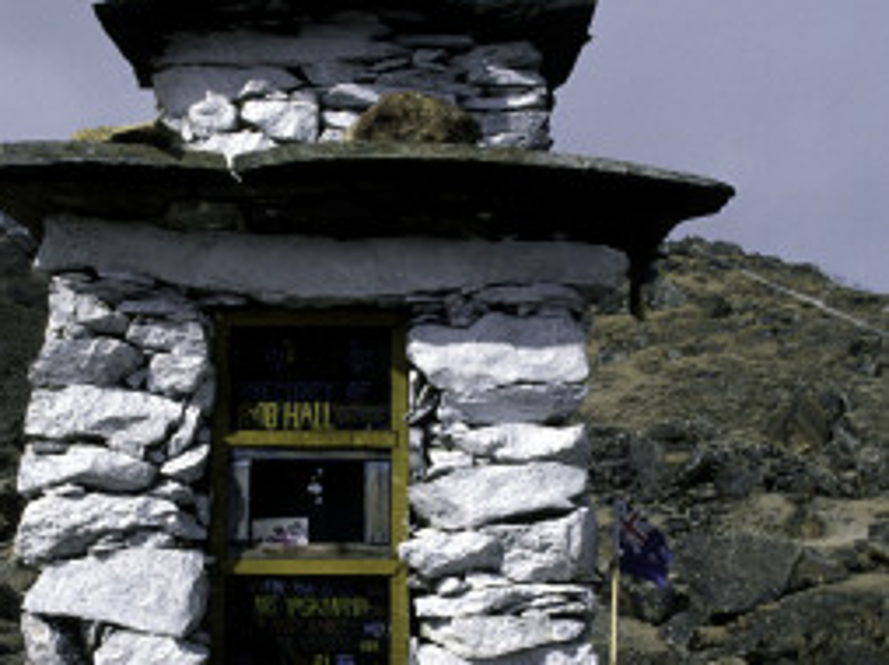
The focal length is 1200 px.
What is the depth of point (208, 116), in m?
6.43
